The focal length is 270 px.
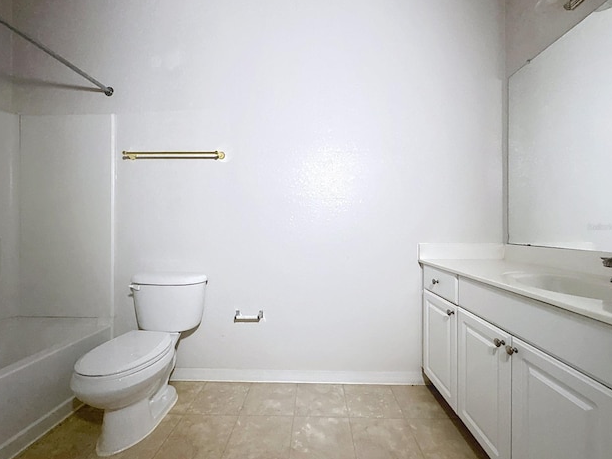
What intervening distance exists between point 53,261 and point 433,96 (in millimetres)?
2564

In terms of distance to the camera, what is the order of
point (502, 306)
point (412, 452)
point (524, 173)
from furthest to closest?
point (524, 173), point (412, 452), point (502, 306)

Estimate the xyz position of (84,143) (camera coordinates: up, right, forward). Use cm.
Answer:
(54, -138, 169)

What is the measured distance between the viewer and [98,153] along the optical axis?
169cm

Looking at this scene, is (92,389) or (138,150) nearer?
(92,389)

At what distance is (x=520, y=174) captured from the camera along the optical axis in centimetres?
154

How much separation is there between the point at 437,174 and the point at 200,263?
1541 mm

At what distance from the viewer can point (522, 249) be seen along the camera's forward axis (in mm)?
1508

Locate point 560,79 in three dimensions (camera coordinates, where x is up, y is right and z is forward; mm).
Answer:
(720, 1218, 1305)

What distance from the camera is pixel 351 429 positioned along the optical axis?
1.30m

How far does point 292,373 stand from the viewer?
1.68 metres

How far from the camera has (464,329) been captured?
1.20 meters

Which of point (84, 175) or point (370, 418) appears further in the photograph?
point (84, 175)

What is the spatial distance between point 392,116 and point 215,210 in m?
1.21

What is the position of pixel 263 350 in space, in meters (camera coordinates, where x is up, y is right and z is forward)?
(-0.74, -0.26, 1.69)

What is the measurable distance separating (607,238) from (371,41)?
59.7 inches

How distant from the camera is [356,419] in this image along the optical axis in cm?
137

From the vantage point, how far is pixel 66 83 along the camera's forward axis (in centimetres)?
171

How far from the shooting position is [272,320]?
169 centimetres

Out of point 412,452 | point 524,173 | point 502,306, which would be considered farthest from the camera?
point 524,173

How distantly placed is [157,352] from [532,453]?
4.74 ft

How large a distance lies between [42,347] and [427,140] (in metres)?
2.41
